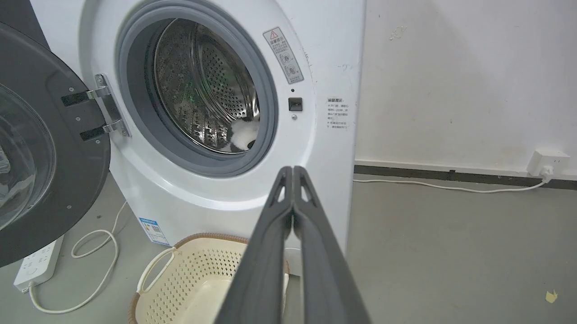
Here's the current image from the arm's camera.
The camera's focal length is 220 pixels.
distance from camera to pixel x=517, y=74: 63.8 cm.
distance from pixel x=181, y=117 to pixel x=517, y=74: 100.5 cm.
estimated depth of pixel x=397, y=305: 52.0 cm.
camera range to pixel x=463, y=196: 79.1 cm.
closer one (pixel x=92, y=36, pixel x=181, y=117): Pixel x=92, y=36.
